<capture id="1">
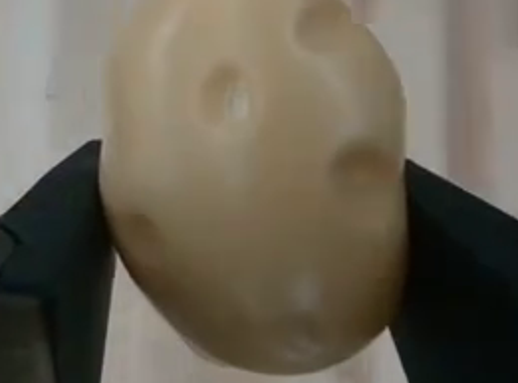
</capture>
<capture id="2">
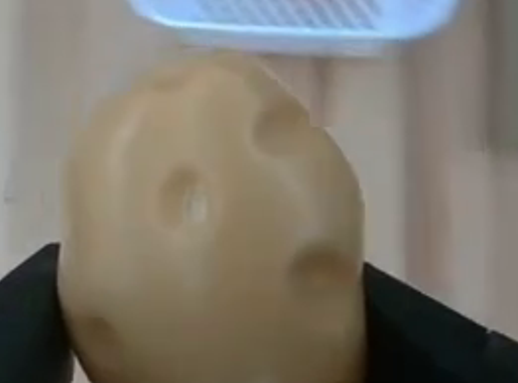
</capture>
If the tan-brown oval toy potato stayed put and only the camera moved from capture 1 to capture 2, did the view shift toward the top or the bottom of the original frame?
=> the top
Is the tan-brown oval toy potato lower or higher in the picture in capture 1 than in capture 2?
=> higher
